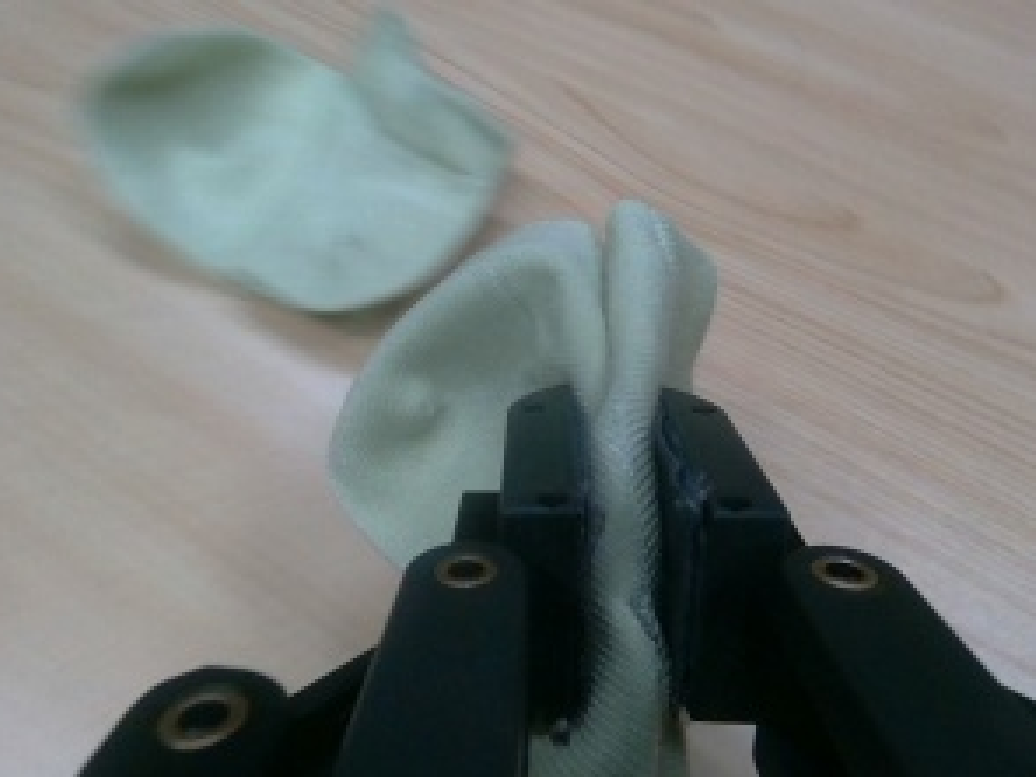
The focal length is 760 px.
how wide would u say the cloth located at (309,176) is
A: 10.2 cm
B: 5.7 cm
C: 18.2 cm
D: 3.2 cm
A
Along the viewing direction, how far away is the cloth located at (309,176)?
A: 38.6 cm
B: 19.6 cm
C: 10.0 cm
B
